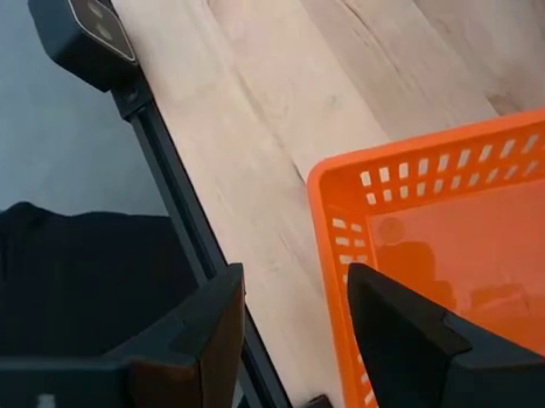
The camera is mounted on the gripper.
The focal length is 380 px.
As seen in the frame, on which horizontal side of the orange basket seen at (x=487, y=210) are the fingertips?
Left

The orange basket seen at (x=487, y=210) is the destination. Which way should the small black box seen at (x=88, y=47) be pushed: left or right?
Right

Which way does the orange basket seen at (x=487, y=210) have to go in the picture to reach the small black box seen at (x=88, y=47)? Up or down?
Up

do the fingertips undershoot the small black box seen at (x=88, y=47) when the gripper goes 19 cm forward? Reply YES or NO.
NO

